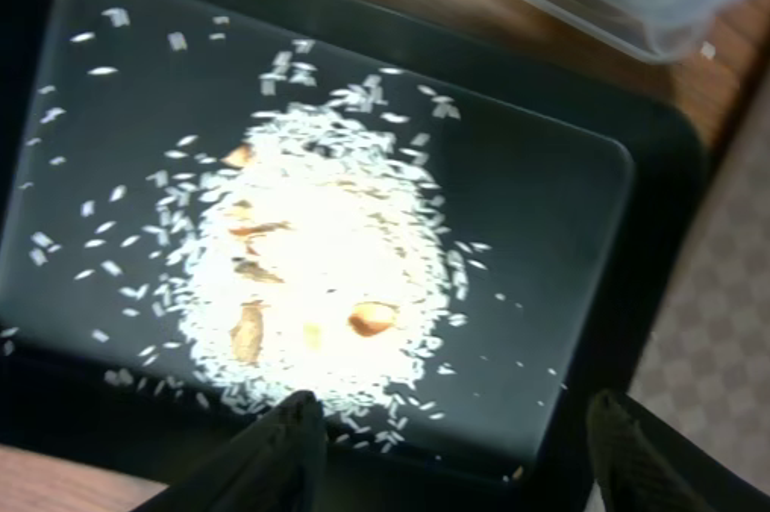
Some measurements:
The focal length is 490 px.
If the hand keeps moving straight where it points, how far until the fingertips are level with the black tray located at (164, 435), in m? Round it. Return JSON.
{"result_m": 0.07}
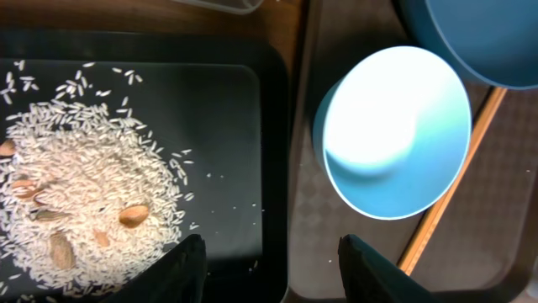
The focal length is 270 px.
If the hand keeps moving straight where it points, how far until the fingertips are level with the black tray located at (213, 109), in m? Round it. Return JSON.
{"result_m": 0.12}
